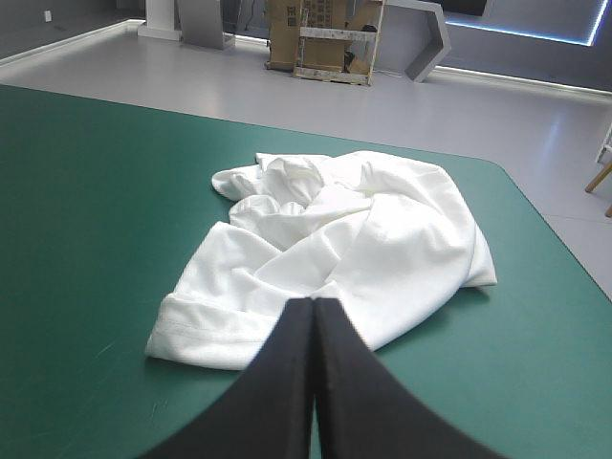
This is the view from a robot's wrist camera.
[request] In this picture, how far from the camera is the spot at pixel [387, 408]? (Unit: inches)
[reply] 2.8 in.
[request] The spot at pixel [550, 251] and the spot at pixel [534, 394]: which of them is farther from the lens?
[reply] The spot at pixel [550, 251].
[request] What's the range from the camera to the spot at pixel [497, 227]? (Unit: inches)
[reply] 21.3 in.
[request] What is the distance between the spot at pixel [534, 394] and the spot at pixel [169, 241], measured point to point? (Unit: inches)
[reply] 12.0 in.
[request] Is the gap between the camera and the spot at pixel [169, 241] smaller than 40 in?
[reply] Yes.
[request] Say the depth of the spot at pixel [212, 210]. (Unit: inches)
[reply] 18.6 in.
